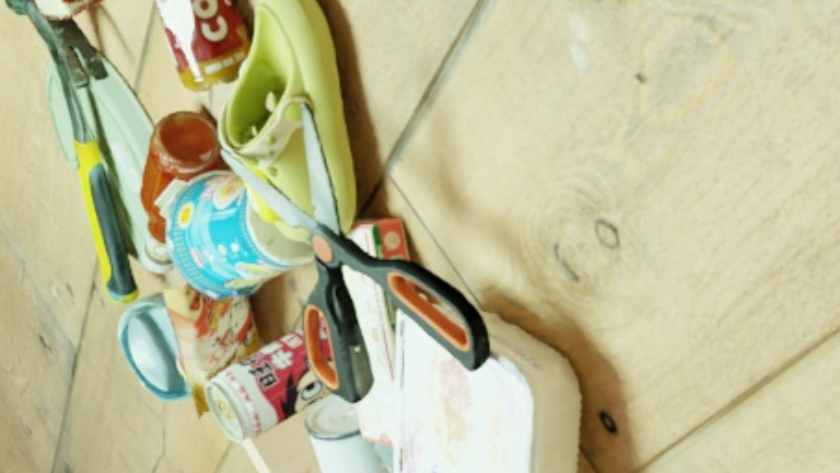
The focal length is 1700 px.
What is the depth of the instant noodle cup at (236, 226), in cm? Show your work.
Opposite edges: (192, 288), (300, 229)
Physical size ≈ 9.0 cm
Apparent size = sqrt((300 - 192)^2 + (288 - 229)^2) = 123 px
Distance = focal length * physical size / apparent size = 1700 * 9.0 / 123 = 124.4 cm
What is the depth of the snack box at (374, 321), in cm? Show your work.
Opposite edges: (388, 218), (371, 443)
Physical size ≈ 15.5 cm
Apparent size = sqrt((388 - 371)^2 + (443 - 218)^2) = 226 px
Distance = focal length * physical size / apparent size = 1700 * 15.5 / 226 = 116.6 cm
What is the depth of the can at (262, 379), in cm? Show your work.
Opposite edges: (210, 413), (307, 356)
Physical size ≈ 8.2 cm
Apparent size = sqrt((307 - 210)^2 + (413 - 356)^2) = 113 px
Distance = focal length * physical size / apparent size = 1700 * 8.2 / 113 = 123.4 cm
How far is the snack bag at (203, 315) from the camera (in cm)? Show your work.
Opposite edges: (189, 180), (209, 409)
Physical size ≈ 18.7 cm
Apparent size = sqrt((209 - 189)^2 + (409 - 180)^2) = 230 px
Distance = focal length * physical size / apparent size = 1700 * 18.7 / 230 = 138.2 cm
